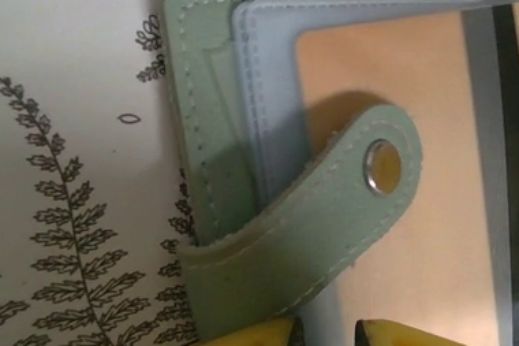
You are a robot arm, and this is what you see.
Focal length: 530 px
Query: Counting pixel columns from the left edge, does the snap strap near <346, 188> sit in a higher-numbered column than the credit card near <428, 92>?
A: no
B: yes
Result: A
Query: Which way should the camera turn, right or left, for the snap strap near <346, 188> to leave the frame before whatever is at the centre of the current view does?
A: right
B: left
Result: B
